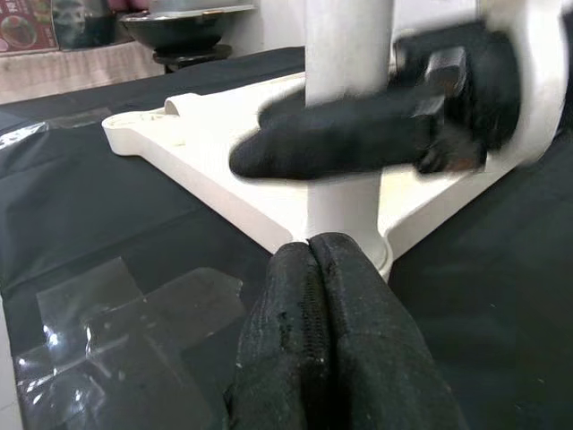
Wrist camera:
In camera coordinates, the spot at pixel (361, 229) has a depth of seventeen centimetres.
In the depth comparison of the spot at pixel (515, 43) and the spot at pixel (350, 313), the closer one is the spot at pixel (350, 313).
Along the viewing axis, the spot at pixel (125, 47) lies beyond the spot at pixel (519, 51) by one hundred nine centimetres.
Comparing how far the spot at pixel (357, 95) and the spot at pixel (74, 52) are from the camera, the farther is the spot at pixel (74, 52).
